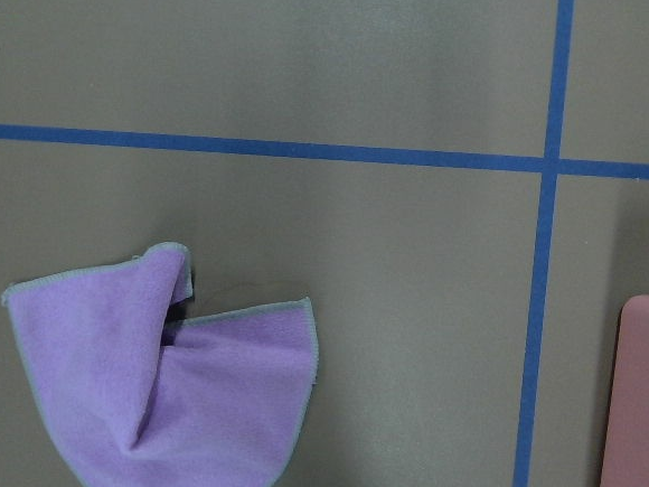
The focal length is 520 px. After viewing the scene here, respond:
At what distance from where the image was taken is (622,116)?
0.329 m

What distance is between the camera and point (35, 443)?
363mm

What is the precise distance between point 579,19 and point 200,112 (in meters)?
0.251

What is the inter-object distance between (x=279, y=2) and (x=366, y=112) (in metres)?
0.091

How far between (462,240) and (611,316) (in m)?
0.109

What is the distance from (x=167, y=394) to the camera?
0.310 metres

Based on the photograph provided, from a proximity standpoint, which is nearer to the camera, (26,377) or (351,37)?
(351,37)

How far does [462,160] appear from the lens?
13.24 inches

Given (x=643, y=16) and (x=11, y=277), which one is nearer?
(x=643, y=16)

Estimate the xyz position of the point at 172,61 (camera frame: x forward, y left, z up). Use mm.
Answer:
(344, 100, 121)

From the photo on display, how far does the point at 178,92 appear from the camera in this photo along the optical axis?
1.131 feet

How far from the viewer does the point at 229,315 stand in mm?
346

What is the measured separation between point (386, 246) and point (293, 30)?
15.4 centimetres

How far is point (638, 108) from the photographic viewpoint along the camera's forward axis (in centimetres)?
32.8

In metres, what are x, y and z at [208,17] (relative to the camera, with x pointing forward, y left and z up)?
(0.341, 0.076, 0.149)

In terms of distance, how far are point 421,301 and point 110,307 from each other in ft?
0.652

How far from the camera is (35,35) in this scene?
1.142 feet

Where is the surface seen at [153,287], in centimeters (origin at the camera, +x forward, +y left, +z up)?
(30.8, 10.1, -2.6)

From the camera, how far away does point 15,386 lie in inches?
14.22

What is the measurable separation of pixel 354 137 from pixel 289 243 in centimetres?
8.2
